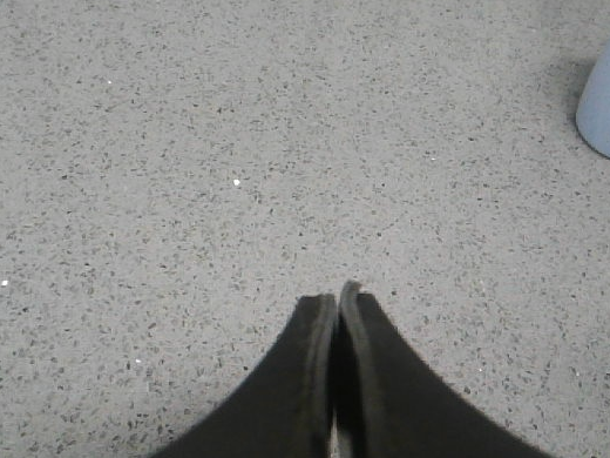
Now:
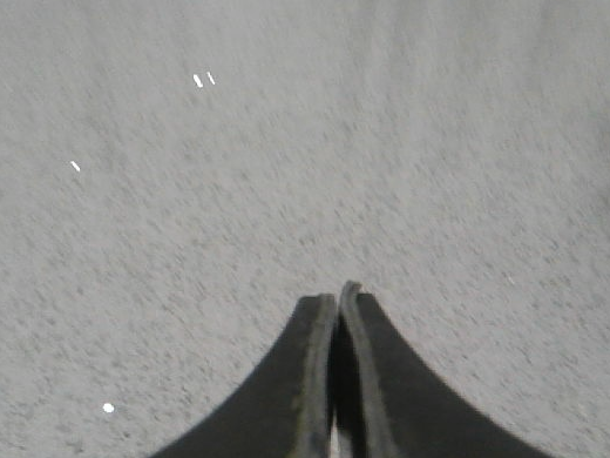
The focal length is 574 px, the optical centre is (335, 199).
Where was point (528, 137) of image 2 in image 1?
[470, 5]
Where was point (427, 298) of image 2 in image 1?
[348, 175]
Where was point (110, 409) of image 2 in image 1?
[11, 281]
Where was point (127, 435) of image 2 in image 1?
[30, 307]
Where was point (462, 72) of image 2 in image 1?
out of view
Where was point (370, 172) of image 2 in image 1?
[299, 34]
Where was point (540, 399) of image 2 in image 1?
[445, 275]
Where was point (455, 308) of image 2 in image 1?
[375, 186]
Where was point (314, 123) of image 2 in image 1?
out of view
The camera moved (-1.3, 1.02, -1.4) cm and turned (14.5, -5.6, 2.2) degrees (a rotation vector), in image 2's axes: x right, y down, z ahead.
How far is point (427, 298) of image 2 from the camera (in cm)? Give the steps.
In image 1: (348, 175)
Lens distortion: small
With the camera's turn undone = (348, 175) rotated by (-14.5, 5.6, -2.2) degrees = (408, 321)
Shift in y = 321 − 298 = 23 px
Pixels from centre = 321 − 199 = 122 px
Depth = (focal length × move down − pixels from centre × move ahead) / shift = (574 × 1.02 − 122 × (-1.4)) / 23 = (585.48 − (-170.8)) / 23 = 756.28 / 23 = 32.9 cm
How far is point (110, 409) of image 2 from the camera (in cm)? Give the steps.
In image 1: (11, 281)
Lens distortion: small
With the camera's turn undone = (11, 281) rotated by (-14.5, 5.6, -2.2) degrees = (67, 442)
Shift in x = 67 − 110 = -43 px
Pixels from centre = 67 − 335 = -268 px
Depth = (focal length × move right − pixels from centre × move ahead) / shift = (574 × (-1.3) − (-268) × (-1.4)) / (-43) = (-746.2 − 375.2) / (-43) = -1121.4 / (-43) = 26.1 cm
